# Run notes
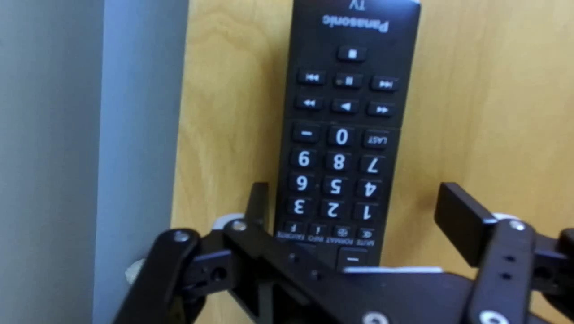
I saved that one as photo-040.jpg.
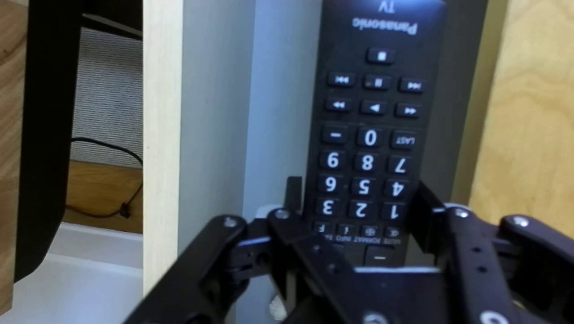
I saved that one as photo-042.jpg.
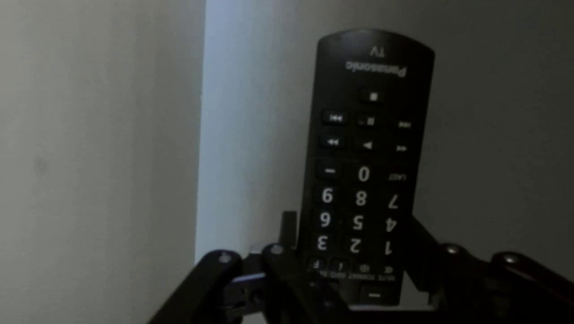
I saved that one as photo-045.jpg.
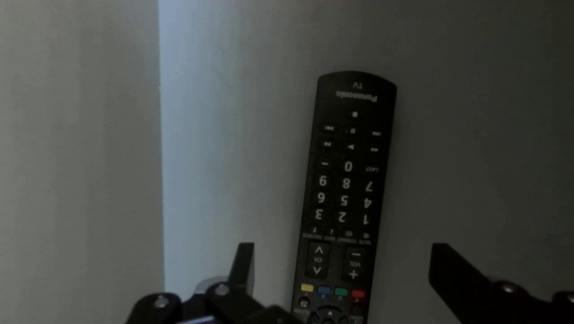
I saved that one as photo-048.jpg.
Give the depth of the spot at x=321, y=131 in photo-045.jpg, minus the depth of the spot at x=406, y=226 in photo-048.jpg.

-9.4 cm

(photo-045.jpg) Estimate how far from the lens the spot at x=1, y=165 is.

22.2 cm

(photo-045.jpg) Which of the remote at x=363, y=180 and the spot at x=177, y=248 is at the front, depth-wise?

the remote at x=363, y=180

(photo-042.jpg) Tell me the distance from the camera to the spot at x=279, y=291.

11.8 cm

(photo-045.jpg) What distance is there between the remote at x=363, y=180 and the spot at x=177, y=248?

14.7 cm

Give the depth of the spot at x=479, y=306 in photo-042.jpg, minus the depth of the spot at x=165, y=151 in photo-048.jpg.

-15.4 cm

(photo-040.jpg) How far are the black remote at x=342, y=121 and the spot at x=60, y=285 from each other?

39.8 cm

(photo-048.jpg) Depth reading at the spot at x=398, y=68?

21.1 cm

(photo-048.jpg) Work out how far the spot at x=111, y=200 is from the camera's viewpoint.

20.6 cm

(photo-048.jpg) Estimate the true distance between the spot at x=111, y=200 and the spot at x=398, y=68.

19.9 cm

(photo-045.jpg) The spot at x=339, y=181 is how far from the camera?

13.7 cm

